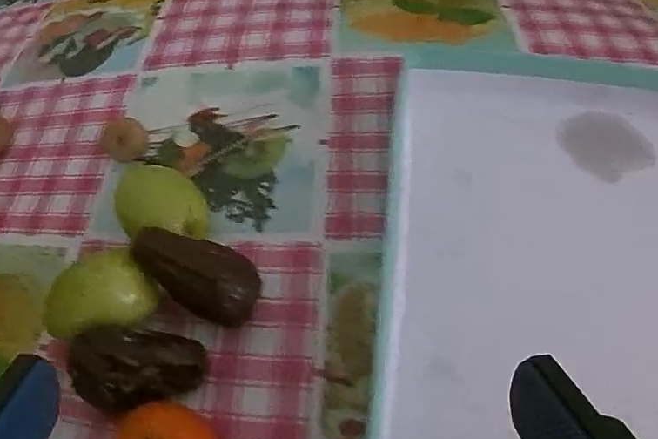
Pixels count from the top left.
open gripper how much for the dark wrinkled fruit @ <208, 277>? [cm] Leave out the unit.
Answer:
2.7
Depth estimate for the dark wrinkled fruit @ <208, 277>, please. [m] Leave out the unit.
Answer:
0.199
